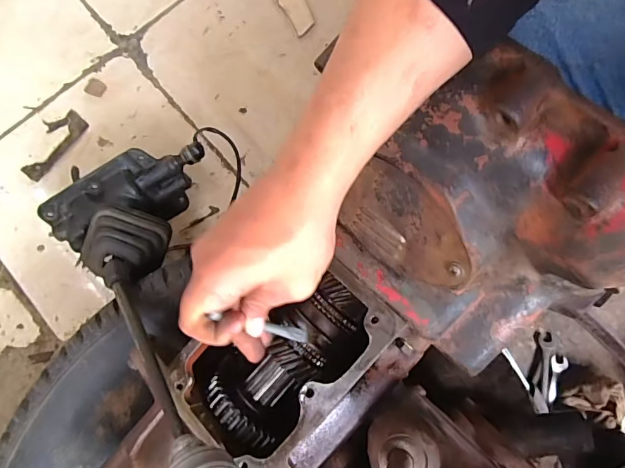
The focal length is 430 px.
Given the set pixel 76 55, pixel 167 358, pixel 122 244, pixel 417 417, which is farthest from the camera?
pixel 76 55

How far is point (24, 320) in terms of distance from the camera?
69.1cm

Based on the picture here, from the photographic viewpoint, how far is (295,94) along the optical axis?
31.47 inches

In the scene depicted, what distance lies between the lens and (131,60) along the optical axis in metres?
0.798

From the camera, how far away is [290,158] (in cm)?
26.9

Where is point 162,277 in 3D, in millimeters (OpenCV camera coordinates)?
(-185, 53, 530)

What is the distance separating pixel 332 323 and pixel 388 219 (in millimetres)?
126

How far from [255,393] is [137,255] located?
253 mm

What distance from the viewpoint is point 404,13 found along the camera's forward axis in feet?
0.774

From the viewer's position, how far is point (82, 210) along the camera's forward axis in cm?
61.6

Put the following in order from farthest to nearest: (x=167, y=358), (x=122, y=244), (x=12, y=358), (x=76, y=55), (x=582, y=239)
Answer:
1. (x=76, y=55)
2. (x=12, y=358)
3. (x=122, y=244)
4. (x=167, y=358)
5. (x=582, y=239)

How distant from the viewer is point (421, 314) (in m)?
0.381

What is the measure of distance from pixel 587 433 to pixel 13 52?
105.5 cm

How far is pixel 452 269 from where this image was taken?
337 millimetres

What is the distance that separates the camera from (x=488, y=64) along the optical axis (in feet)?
0.972

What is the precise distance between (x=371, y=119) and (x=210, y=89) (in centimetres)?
61.0

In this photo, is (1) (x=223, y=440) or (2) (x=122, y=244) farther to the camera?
(2) (x=122, y=244)

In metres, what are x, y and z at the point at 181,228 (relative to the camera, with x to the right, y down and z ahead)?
(-0.223, -0.009, 0.734)

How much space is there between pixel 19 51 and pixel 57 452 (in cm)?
70.7

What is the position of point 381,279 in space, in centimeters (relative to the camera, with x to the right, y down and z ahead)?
(6.2, 4.1, 39.2)

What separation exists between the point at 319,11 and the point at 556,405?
781 millimetres

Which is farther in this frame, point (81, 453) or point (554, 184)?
point (81, 453)

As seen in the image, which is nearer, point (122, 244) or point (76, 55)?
point (122, 244)
